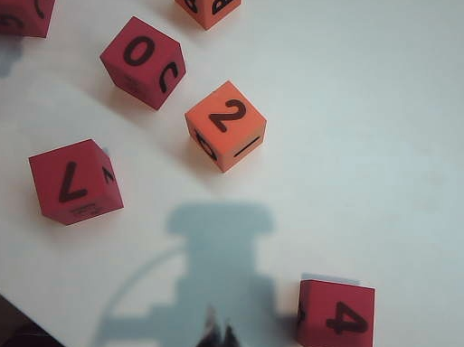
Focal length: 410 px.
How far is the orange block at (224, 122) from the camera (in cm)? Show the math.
Real span: about 6.4 cm
Edges: (204, 98), (248, 152)
Span in the image = sqrt((248 - 204)^2 + (152 - 98)^2) = 70 px
Distance from the camera = focal length * real span / span in the image = 410 * 6.4 / 70 = 37.5 cm
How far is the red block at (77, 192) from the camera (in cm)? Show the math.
Real span: about 6.3 cm
Edges: (64, 147), (85, 218)
Span in the image = sqrt((85 - 64)^2 + (218 - 147)^2) = 74 px
Distance from the camera = focal length * real span / span in the image = 410 * 6.3 / 74 = 34.9 cm
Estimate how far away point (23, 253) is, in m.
0.36
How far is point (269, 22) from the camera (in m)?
0.44
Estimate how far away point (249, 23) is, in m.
0.44
